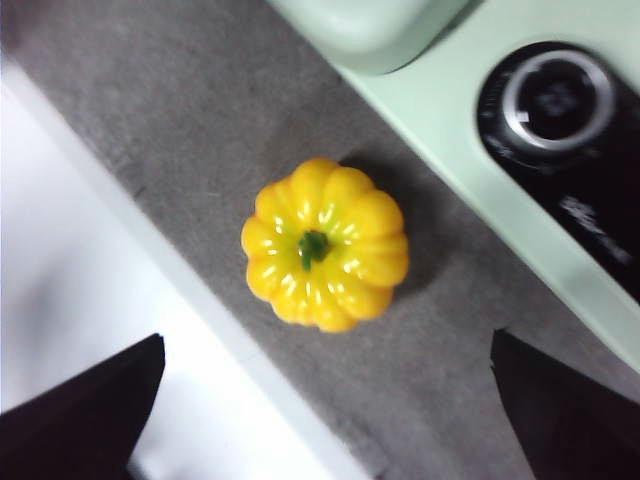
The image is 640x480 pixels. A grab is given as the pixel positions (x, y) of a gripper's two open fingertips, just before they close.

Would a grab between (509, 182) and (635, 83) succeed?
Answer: Yes

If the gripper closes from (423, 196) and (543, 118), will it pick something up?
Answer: No

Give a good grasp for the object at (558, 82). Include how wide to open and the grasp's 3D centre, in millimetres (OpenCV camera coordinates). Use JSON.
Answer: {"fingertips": [[475, 156], [617, 47]], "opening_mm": 57, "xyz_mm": [77, -48, 163]}

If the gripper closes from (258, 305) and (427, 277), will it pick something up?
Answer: Yes

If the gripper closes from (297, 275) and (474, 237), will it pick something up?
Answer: No

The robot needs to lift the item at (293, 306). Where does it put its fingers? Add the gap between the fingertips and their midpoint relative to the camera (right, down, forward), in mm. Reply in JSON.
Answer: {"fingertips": [[277, 176], [385, 320]], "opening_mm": 90, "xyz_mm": [1, 4, 224]}

